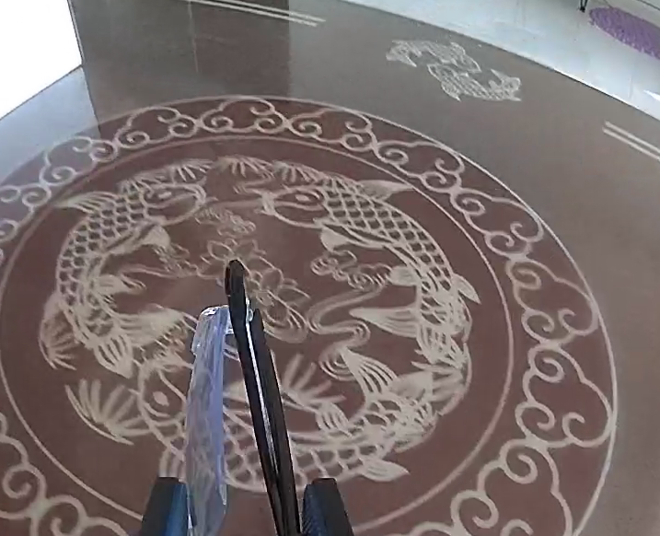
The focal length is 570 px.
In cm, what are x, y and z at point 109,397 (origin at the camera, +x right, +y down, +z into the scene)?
(-9.3, 5.4, 22.3)

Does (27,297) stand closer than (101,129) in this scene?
Yes

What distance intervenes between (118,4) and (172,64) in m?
0.188

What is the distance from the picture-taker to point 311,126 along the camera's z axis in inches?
14.43

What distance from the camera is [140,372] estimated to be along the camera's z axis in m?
0.233

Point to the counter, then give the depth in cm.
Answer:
[645,364], 25.5 cm

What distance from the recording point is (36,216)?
298 mm

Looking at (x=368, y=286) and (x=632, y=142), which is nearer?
(x=368, y=286)

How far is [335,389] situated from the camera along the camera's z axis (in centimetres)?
23.4

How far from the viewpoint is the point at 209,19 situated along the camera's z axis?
1.611 feet

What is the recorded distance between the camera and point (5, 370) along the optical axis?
0.227m

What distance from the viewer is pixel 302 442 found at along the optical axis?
0.217 meters

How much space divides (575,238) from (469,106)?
0.140 meters

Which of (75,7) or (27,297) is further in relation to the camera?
(75,7)

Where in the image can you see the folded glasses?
(231, 456)

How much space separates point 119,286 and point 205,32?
0.995 ft

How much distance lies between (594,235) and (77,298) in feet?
0.954

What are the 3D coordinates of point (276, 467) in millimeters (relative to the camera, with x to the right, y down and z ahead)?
(-12, 46, 126)

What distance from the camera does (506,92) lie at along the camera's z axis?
0.423 meters
